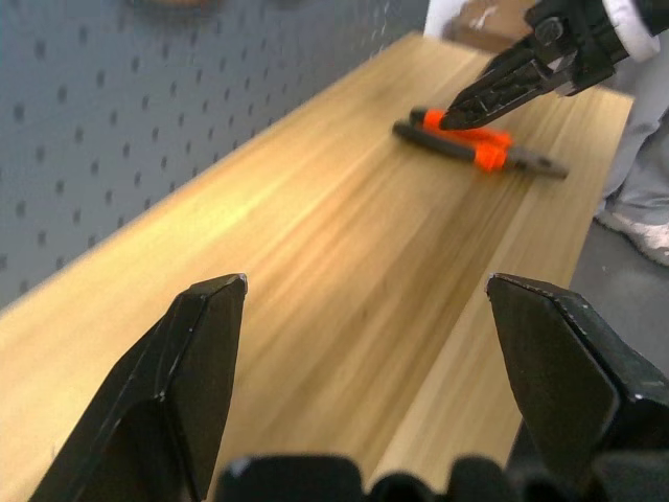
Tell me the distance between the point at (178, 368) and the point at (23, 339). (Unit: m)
0.252 m.
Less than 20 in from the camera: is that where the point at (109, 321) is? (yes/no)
Yes.
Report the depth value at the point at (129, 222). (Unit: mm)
317 mm.
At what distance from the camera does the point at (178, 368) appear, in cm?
6.5 cm.
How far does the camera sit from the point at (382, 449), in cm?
22.4 cm.
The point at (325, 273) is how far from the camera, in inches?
11.6 in.
